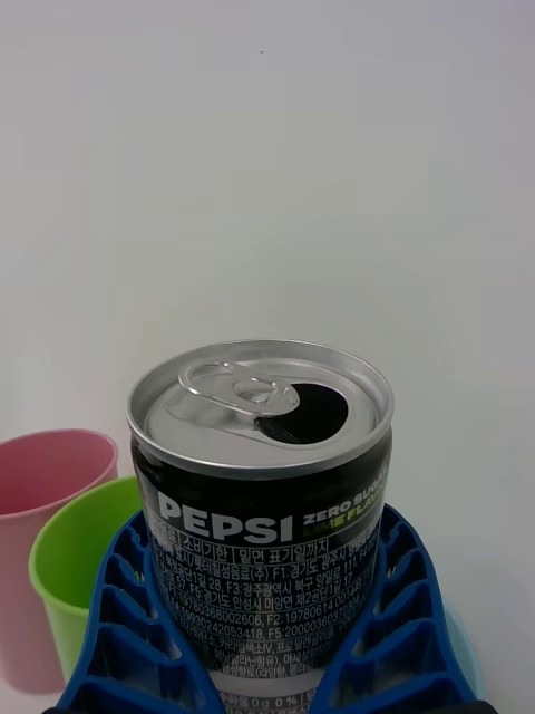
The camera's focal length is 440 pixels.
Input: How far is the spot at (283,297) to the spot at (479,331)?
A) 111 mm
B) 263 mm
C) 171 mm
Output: C
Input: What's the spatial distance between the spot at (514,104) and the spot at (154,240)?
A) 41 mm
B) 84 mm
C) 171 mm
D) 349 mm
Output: D
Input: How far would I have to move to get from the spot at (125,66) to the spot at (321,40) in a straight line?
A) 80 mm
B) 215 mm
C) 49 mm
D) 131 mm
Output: B
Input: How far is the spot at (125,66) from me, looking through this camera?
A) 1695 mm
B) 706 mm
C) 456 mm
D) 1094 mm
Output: C
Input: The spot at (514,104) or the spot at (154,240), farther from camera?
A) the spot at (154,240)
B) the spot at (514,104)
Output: A
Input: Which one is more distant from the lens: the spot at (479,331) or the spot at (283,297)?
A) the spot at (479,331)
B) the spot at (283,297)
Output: B
